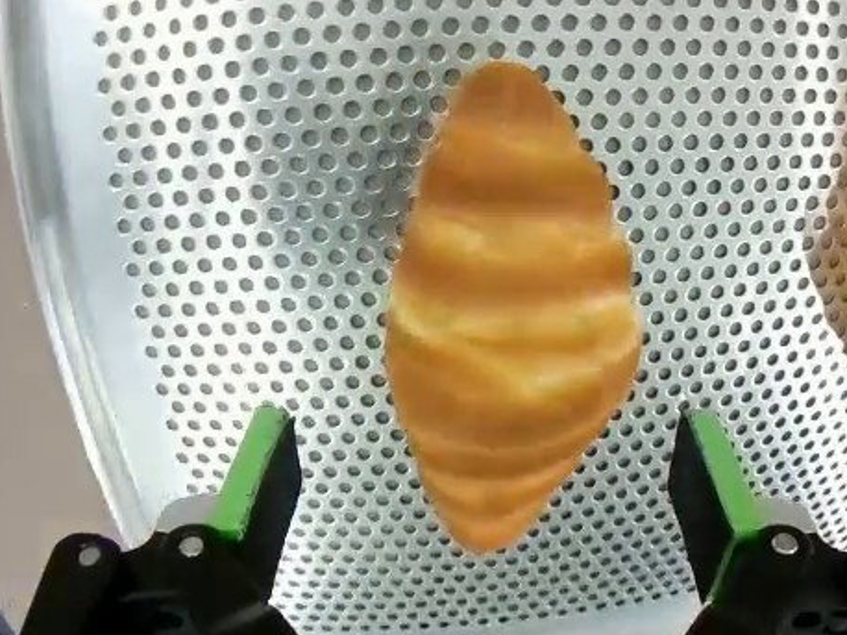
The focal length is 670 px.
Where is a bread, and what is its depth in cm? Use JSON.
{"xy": [513, 337], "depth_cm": 15.5}
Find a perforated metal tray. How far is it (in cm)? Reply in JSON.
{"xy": [243, 23], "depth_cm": 16.8}
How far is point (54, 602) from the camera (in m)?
0.068
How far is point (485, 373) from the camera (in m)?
0.156
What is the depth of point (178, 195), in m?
0.182
